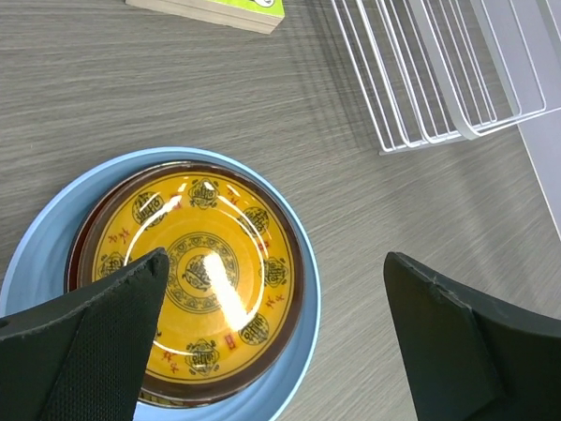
Operator: please estimate depth for the spot at x=530, y=87
Use cm. Reply in plain English.
Robot: Seen from the camera, the spot at x=530, y=87 lies at a depth of 66.1 cm.
Operator: Given the spot at x=524, y=315 and the spot at x=168, y=288, return the one farther from the camera. Reply in plain English.
Robot: From the camera's viewpoint, the farther of the spot at x=524, y=315 and the spot at x=168, y=288 is the spot at x=168, y=288.
Operator: Of the spot at x=527, y=151 and the spot at x=200, y=397, which sits deeper in the scene? Reply in plain English.
Robot: From the camera's viewpoint, the farther of the spot at x=527, y=151 and the spot at x=200, y=397 is the spot at x=527, y=151.
